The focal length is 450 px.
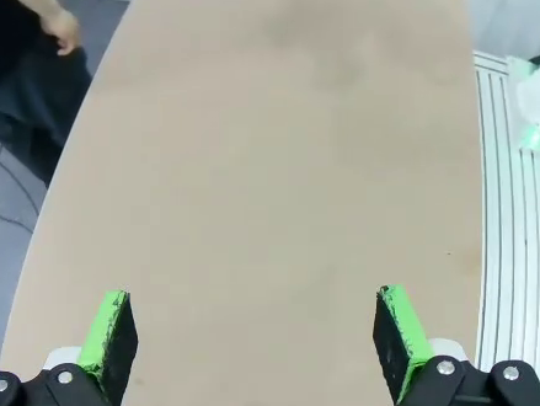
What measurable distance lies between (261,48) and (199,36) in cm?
10.0

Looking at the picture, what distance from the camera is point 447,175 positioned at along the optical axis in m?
0.599

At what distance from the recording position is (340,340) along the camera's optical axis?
512 mm

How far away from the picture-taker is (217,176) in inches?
22.73

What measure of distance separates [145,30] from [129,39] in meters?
0.031

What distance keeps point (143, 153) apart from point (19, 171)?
1.203 metres

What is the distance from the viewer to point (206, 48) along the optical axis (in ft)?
2.137

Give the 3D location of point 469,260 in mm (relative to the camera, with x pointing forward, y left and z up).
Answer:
(556, -267, -78)

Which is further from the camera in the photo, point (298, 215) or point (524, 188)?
point (524, 188)

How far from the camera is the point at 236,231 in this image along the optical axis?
55.3cm

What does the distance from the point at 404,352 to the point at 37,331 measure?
51.6 centimetres

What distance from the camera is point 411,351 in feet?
0.357

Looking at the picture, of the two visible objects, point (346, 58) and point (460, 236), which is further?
point (346, 58)

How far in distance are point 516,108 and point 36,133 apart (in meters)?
1.193

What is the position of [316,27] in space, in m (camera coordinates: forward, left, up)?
(0.678, -0.076, 0.282)

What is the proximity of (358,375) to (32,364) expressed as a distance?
0.401 m

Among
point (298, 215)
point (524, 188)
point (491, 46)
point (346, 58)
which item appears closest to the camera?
point (298, 215)

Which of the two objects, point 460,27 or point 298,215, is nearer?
point 298,215

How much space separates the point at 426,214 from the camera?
0.575m

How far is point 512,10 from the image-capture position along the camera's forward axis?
4.773 ft

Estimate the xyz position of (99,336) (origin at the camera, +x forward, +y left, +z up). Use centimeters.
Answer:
(11.8, 4.9, -3.9)

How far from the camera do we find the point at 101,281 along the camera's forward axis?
20.51 inches

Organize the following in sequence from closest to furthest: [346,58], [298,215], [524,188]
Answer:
[298,215], [346,58], [524,188]
